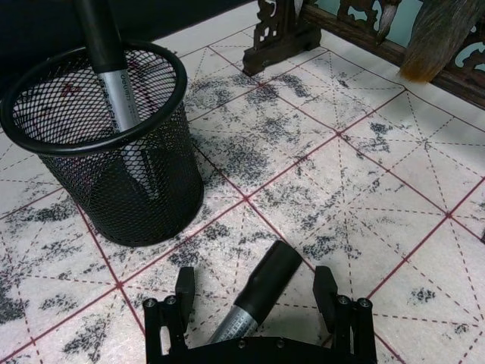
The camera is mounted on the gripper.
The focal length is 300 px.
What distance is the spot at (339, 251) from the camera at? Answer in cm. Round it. 19 cm
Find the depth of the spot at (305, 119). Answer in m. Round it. 0.27 m
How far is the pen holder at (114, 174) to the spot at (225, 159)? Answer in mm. 109 mm
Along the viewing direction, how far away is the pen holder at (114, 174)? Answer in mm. 145 mm
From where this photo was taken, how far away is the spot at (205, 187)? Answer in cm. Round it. 23 cm
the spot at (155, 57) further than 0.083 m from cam yes
